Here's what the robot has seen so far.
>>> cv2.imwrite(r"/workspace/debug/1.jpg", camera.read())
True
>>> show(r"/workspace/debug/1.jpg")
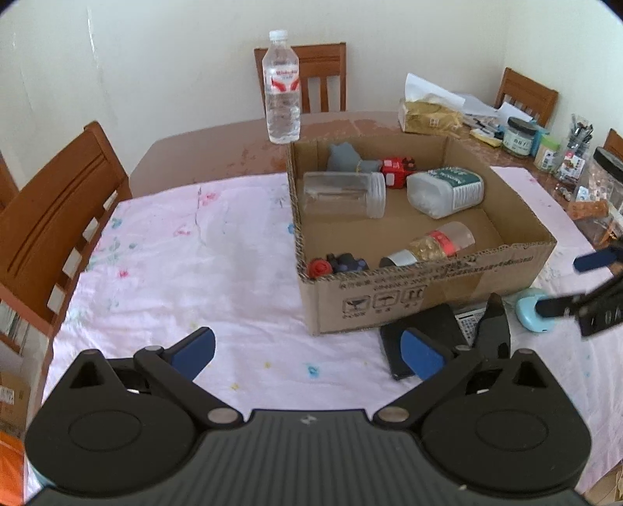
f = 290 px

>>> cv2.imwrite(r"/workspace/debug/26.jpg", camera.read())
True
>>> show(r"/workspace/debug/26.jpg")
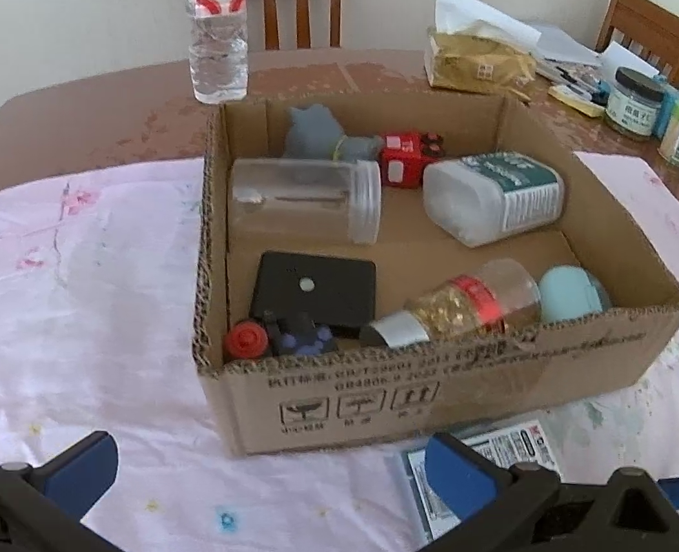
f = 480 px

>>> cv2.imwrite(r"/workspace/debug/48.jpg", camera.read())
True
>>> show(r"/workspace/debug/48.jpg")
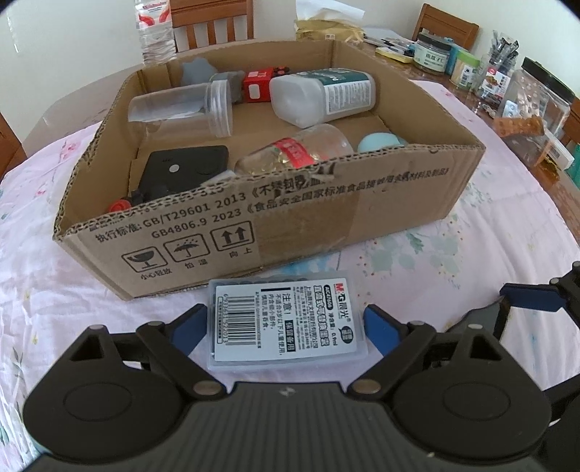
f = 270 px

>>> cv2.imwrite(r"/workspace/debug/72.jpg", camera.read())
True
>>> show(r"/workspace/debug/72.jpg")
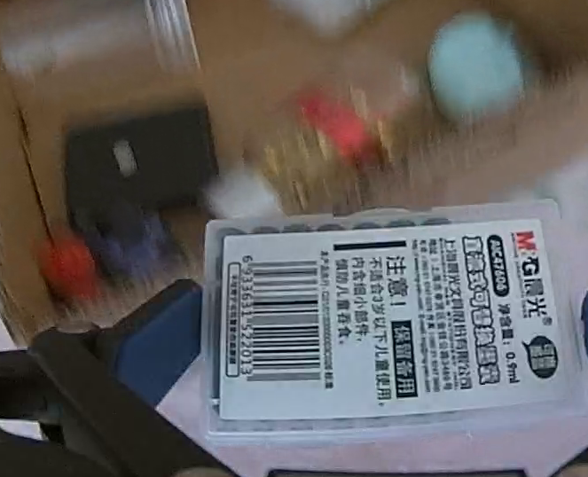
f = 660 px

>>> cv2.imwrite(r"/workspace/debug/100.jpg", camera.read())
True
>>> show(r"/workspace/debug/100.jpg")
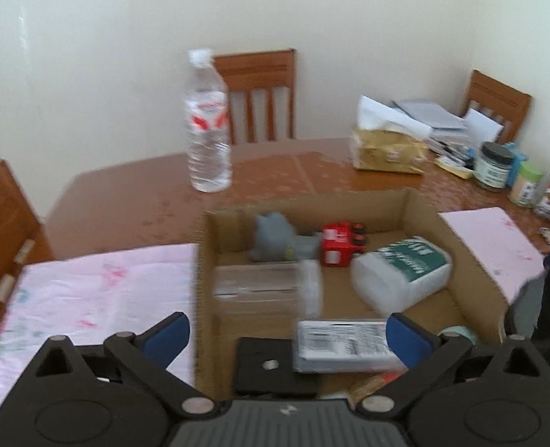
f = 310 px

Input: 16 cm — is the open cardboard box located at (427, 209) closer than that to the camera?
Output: No.
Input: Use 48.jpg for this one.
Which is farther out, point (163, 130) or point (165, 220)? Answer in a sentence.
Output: I'd go with point (163, 130).
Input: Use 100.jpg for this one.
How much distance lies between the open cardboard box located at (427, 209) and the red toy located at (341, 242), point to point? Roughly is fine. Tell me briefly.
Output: About 11 cm, straight-line.
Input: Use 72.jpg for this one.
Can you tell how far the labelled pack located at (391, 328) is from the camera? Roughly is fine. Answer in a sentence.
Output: That's 14 cm.
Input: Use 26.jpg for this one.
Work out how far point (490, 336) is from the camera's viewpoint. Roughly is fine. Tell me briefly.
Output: 18 cm from the camera.
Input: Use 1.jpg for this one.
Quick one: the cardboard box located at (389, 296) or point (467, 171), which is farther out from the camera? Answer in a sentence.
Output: It's point (467, 171).
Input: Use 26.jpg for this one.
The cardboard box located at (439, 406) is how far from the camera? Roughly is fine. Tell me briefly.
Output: About 21 cm.
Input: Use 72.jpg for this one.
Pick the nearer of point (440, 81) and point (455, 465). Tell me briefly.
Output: Closer: point (455, 465)
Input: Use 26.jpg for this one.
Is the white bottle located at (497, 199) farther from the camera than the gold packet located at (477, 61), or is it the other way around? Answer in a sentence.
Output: I'd go with the gold packet.
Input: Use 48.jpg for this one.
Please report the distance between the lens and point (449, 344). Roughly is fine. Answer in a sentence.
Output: That's 8 cm.
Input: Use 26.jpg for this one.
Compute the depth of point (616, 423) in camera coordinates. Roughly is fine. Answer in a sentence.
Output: Its depth is about 24 cm.
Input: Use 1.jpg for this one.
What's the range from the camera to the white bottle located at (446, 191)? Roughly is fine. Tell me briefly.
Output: 29 cm from the camera.
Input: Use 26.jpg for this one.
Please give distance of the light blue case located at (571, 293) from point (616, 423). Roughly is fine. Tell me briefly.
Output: Best guess: 8 cm.
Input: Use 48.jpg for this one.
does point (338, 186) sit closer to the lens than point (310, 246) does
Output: Yes.
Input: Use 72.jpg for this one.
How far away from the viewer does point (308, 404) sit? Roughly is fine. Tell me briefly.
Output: Roughly 14 cm from the viewpoint.
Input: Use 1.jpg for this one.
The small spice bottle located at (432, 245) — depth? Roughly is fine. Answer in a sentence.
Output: It's 24 cm away.
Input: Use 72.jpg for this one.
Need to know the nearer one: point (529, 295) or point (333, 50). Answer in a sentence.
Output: I'd say point (529, 295).
